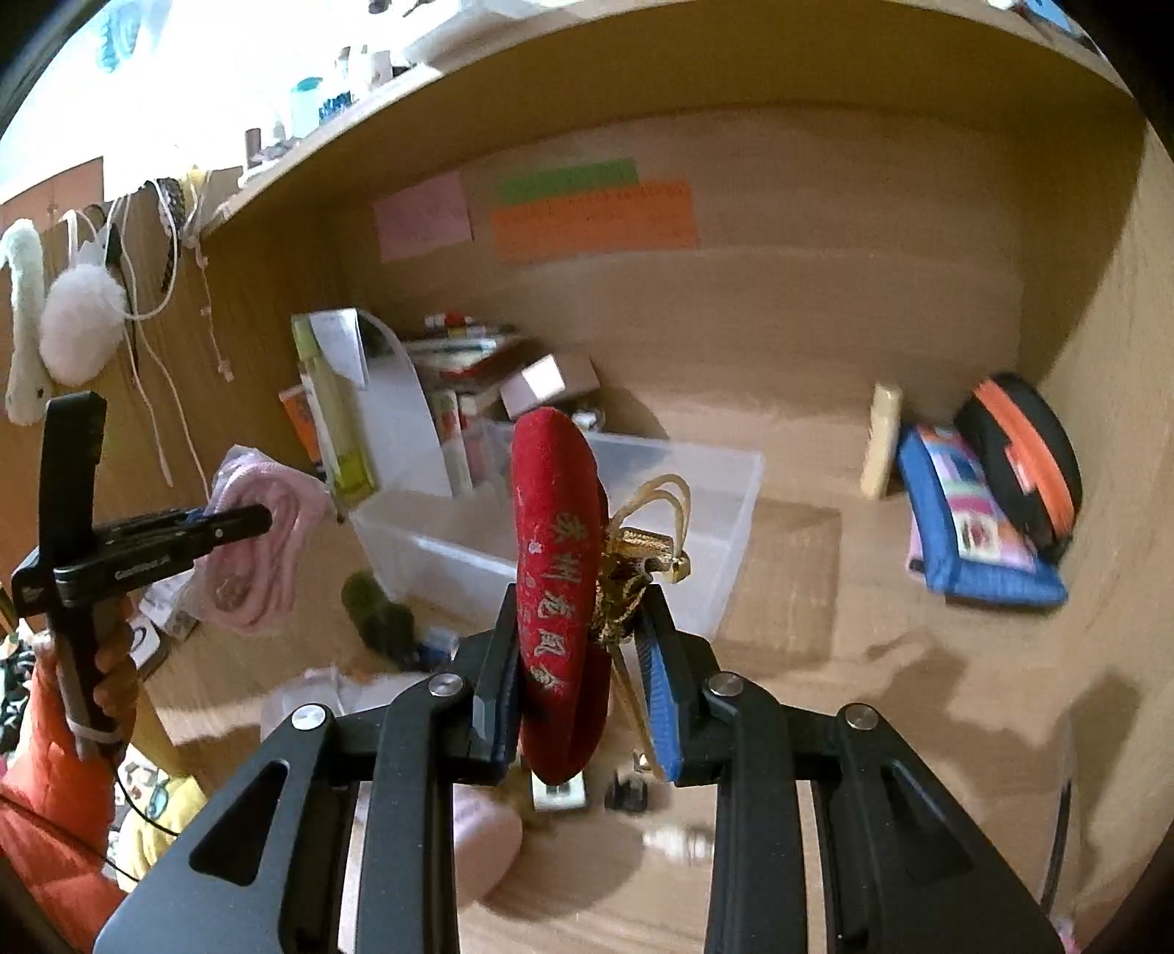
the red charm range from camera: 0.09 meters
